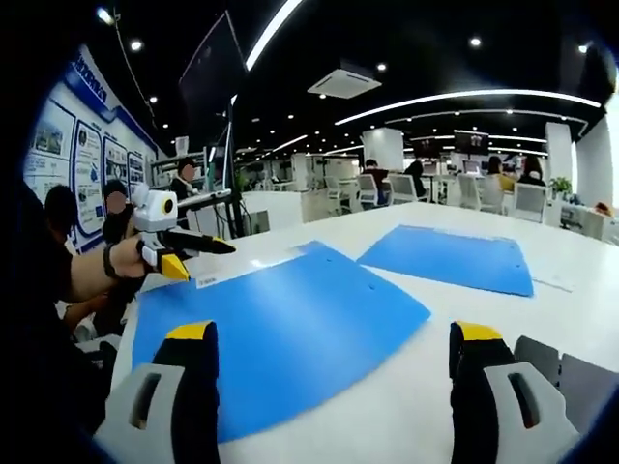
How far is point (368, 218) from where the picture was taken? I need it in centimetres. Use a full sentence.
From the lens, point (368, 218) is about 71.4 centimetres away.
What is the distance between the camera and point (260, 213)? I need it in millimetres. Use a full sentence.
Looking through the camera, point (260, 213) is about 2018 millimetres away.
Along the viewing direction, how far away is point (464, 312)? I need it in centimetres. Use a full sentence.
In this image, the depth of point (464, 312) is roughly 20.1 centimetres.
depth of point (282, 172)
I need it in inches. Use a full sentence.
Relative to the camera, point (282, 172) sits at a depth of 228.9 inches.
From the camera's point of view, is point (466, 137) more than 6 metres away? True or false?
False.
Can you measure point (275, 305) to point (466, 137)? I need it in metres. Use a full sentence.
The distance from point (275, 305) to point (466, 137) is 3.479 metres.
